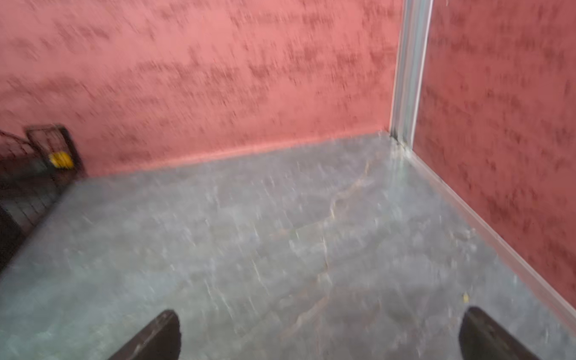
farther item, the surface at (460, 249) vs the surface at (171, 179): The surface at (171, 179).
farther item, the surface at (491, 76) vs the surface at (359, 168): The surface at (359, 168).
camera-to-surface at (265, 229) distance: 344 mm.
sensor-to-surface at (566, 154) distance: 247 mm.
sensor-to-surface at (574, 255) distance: 257 mm.
